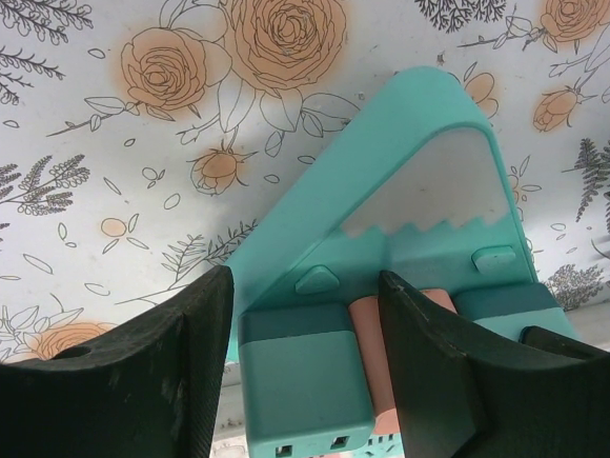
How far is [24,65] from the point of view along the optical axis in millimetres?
123

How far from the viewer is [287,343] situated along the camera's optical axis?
13.4cm

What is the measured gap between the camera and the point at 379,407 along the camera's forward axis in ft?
0.417

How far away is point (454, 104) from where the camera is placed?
114 mm

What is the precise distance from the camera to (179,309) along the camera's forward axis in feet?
0.332

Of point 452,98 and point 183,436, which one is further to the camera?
point 452,98

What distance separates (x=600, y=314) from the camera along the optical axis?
0.821ft

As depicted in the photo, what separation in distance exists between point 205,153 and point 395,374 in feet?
0.325

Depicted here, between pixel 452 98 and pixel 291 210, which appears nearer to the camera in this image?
pixel 452 98

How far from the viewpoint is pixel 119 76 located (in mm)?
130

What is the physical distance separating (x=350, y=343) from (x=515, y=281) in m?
0.073

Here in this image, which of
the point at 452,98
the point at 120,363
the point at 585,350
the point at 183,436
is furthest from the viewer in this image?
the point at 585,350

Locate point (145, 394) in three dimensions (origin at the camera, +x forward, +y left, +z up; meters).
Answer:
(0.071, 0.028, -0.029)

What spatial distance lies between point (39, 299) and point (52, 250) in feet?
0.093

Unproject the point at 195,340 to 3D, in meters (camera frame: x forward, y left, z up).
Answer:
(0.101, 0.027, -0.027)

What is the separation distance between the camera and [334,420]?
0.123m

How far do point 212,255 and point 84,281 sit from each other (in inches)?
2.17
